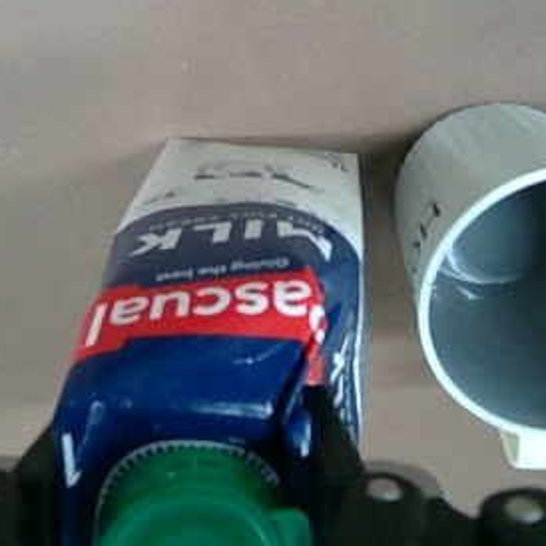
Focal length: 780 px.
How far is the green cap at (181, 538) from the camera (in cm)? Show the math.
True size ≈ 3.4 cm
Opposite edges: (100, 538), (309, 538)
Size in pixels = 309 - 100 = 209 px
Distance from the camera = focal length · true size / size in pixels = 780 · 3.4 / 209 = 12.7 cm
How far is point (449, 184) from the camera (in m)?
0.231
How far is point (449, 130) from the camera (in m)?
0.275
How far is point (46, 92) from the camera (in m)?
0.305
